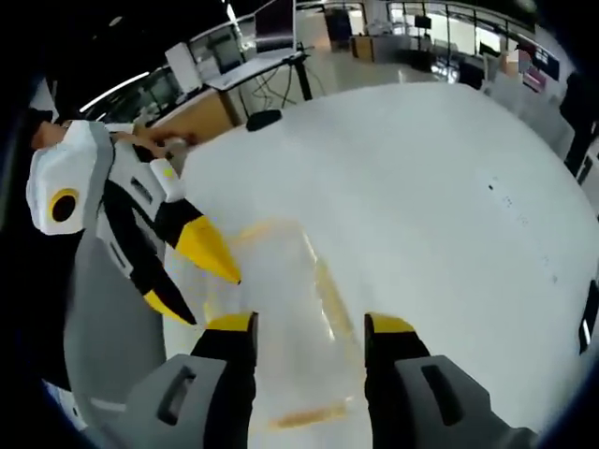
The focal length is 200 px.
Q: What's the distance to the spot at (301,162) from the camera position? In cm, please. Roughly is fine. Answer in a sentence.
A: The distance between the lens and the spot at (301,162) is 34 centimetres.
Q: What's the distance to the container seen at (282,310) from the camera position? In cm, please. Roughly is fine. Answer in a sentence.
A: The distance between the lens and the container seen at (282,310) is 21 centimetres.
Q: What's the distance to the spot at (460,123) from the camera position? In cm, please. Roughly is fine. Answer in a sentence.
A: The distance between the lens and the spot at (460,123) is 33 centimetres.
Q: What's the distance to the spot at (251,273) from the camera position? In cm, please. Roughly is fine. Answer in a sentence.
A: The distance between the lens and the spot at (251,273) is 24 centimetres.
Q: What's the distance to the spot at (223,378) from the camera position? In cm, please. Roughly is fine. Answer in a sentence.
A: The distance between the lens and the spot at (223,378) is 5 centimetres.
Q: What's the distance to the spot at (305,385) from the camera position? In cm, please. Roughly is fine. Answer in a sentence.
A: The distance between the lens and the spot at (305,385) is 16 centimetres.
